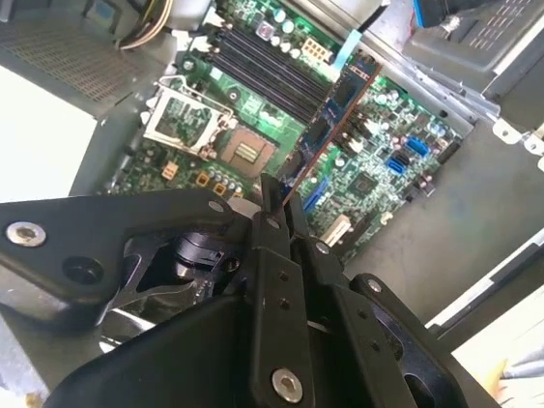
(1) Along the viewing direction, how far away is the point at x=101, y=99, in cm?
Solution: Roughly 21.3 centimeters
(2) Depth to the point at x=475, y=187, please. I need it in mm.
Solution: Roughly 313 millimeters
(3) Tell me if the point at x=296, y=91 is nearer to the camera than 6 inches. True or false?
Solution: False
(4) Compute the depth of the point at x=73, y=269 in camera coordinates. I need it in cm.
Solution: Roughly 6.9 centimeters
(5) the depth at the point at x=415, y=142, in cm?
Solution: Roughly 34.5 centimeters
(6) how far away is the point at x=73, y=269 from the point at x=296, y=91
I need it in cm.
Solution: Roughly 27.9 centimeters
